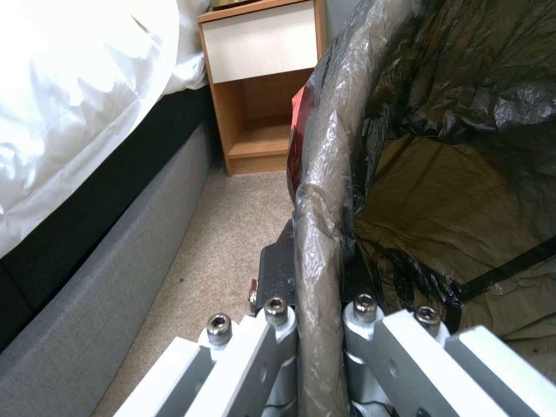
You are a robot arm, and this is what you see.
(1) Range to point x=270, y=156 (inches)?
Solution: I'd estimate 43.3 in.
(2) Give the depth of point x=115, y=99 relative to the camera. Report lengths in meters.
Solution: Around 0.580 m.
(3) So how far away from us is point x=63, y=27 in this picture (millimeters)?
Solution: It's 524 mm away.
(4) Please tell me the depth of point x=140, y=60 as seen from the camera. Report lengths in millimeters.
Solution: About 633 mm.
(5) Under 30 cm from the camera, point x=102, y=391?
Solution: No.
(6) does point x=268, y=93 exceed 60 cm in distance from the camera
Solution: Yes.
